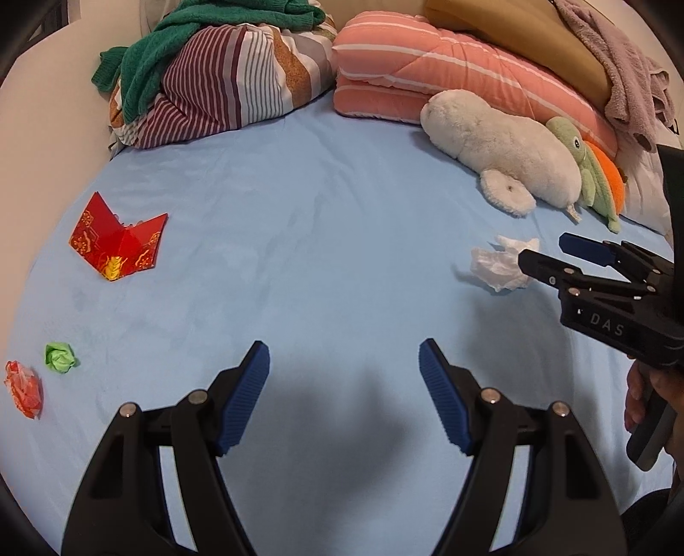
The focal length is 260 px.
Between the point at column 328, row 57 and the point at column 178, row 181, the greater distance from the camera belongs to the point at column 328, row 57.
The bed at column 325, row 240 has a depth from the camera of 10.0 inches.
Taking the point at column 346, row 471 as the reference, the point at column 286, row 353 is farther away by 2.0 inches.
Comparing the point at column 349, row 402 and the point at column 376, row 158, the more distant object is the point at column 376, row 158.
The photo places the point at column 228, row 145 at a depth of 14.9 inches.
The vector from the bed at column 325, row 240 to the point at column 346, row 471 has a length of 8.0 inches.
